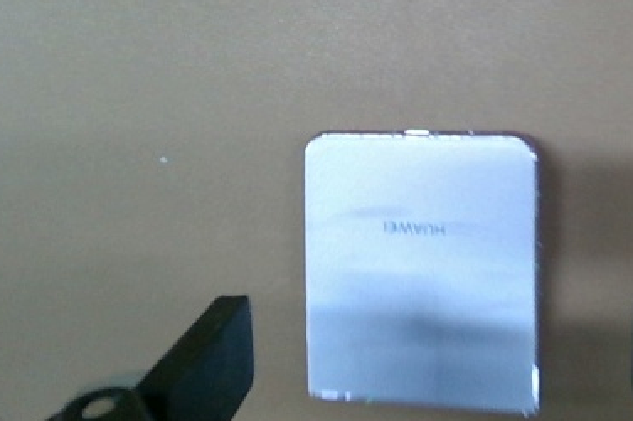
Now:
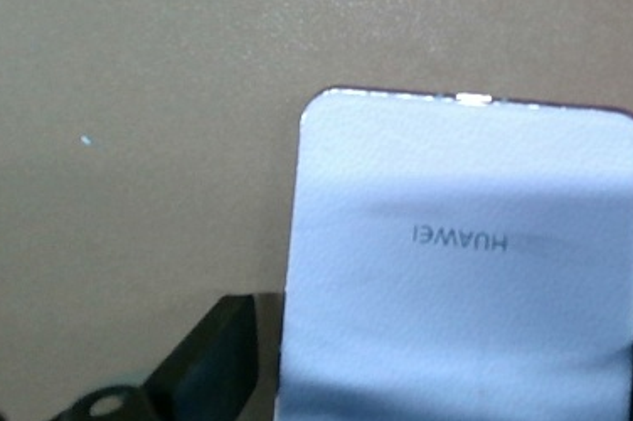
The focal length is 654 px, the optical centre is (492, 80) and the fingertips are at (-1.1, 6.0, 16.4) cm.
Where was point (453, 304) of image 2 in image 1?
[413, 271]
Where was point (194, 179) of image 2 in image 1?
[238, 185]
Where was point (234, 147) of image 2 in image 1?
[265, 163]
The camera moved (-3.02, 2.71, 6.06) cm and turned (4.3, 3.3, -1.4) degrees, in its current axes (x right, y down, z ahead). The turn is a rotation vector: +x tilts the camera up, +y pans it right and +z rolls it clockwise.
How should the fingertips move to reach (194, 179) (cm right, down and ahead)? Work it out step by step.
Match in image 1: (238, 185)
Lens distortion: small
Without the rotation = (238, 185) rotated by (-4.3, -3.3, 1.4) degrees = (186, 232)
Parallax in y = 232 - 179 = 53 px
Pixels from centre = 232 - 80 = 152 px
Depth = (focal length · move down - pixels from centre · move ahead) / parallax = (654 · 2.71 - 152 · 6.06) / 53 = (1772.34 - 921.12) / 53 = 851.22 / 53 = 16.1 cm
Right of the camera = (x - centre x) · depth / focal length = (194 - 492) · 16.1 / 654 = -7.3 cm
Down from the camera = (y - centre y) · depth / focal length = (179 - 80) · 16.1 / 654 = 2.4 cm
Offset = (right, down, depth) - fingertips = (-7.3, 2.4, 16.1) - (-1.1, 6.0, 16.4) = (-6.2, -3.6, -0.3) cm
Between the fingers? no
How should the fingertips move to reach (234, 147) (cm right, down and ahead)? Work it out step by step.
Match in image 1: (265, 163)
Lens distortion: small
Without the rotation = (265, 163) rotated by (-4.3, -3.3, 1.4) degrees = (216, 210)
Parallax in y = 210 - 147 = 63 px
Pixels from centre = 210 - 80 = 130 px
Depth = (focal length · move down - pixels from centre · move ahead) / parallax = (654 · 2.71 - 130 · 6.06) / 63 = (1772.34 - 787.8) / 63 = 984.54 / 63 = 15.6 cm
Right of the camera = (x - centre x) · depth / focal length = (234 - 492) · 15.6 / 654 = -6.2 cm
Down from the camera = (y - centre y) · depth / focal length = (147 - 80) · 15.6 / 654 = 1.6 cm
Offset = (right, down, depth) - fingertips = (-6.2, 1.6, 15.6) - (-1.1, 6.0, 16.4) = (-5.1, -4.4, -0.8) cm
Between the fingers? no
